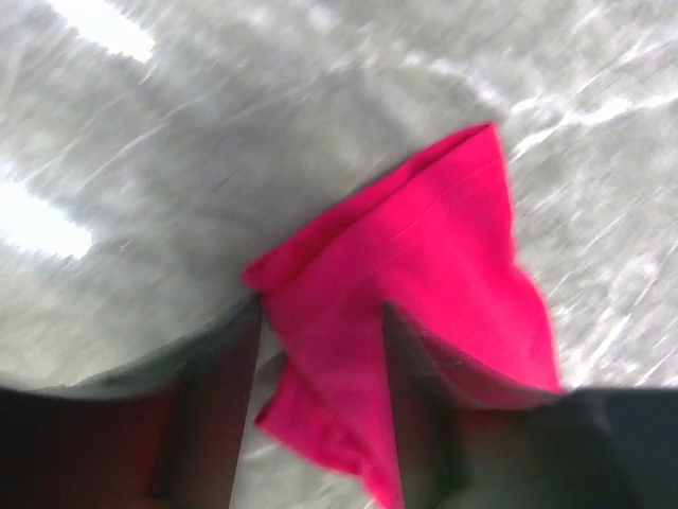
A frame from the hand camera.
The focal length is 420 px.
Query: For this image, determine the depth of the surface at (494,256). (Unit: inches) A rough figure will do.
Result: 7 in
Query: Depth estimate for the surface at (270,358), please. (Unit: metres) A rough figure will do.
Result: 0.17 m
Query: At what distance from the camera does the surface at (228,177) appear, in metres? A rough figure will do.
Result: 0.14 m
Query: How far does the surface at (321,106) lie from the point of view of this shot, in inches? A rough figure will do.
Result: 5 in
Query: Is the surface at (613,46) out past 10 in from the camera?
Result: no
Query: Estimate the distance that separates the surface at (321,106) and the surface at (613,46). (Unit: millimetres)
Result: 131 mm
